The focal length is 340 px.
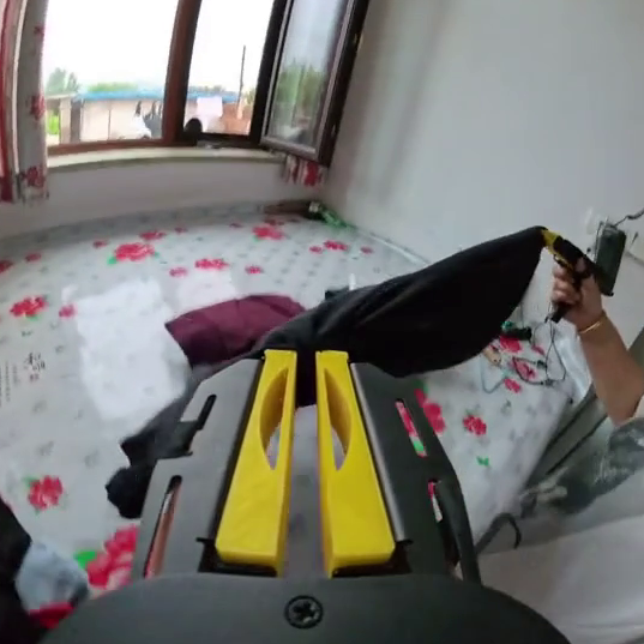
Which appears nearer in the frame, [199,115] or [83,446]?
[83,446]

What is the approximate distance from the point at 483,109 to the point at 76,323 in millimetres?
2303

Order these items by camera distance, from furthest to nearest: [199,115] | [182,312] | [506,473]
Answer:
[199,115]
[182,312]
[506,473]

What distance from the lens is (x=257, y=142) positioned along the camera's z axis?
98.02 inches

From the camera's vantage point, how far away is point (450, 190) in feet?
6.417

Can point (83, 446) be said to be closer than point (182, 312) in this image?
Yes

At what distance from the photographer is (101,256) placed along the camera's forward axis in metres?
1.538

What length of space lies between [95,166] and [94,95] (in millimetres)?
597

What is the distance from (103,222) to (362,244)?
5.690 feet

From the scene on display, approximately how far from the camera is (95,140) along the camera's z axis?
173.9cm

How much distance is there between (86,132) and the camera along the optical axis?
1.707m

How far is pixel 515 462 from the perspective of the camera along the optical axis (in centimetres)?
94.6

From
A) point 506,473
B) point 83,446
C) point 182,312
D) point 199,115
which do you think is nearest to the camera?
point 83,446

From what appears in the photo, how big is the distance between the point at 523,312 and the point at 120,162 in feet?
8.203

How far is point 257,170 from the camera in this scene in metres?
2.329

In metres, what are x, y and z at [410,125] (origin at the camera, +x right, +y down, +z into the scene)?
(0.585, -1.300, 1.994)

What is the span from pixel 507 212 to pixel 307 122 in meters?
1.485

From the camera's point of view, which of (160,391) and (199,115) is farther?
(199,115)

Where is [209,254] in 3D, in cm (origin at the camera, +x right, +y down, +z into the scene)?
(-60.8, -37.2, 175.9)

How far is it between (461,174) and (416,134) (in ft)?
1.326

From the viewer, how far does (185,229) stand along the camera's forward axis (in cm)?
200.6

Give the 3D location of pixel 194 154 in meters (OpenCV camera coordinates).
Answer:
(-0.820, -1.116, 1.990)

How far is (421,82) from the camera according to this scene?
5.980 feet
